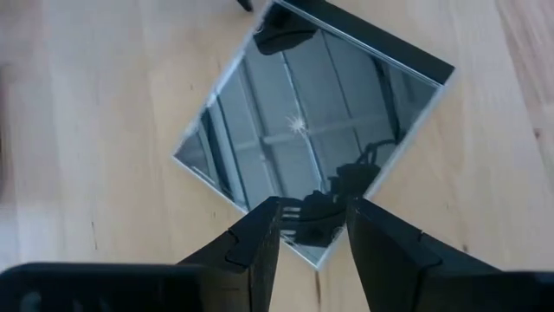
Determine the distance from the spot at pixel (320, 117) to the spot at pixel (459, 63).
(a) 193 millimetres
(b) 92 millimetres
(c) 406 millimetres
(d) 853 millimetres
b
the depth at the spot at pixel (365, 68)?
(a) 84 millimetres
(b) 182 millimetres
b
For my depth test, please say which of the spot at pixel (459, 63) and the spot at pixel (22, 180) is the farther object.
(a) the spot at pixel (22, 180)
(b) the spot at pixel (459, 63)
a
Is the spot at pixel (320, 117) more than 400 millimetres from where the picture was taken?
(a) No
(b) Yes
a
